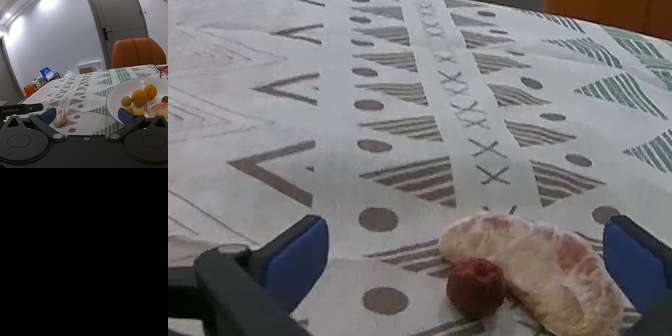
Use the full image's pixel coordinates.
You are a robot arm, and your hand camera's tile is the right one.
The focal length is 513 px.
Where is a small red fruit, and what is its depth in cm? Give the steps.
Pixel: (474, 286)
Edge pixels: (446, 295), (503, 283)
Apparent span = sqrt((503 - 446)^2 + (295 - 283)^2) = 58 px
True span ≈ 2.4 cm
Depth = focal length * true span / apparent span = 513 * 2.4 / 58 = 21.2 cm
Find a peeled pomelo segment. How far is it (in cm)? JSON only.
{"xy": [542, 278], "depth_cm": 21.1}
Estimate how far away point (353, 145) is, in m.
0.271
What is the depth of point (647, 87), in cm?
44.0
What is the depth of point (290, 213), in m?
0.225
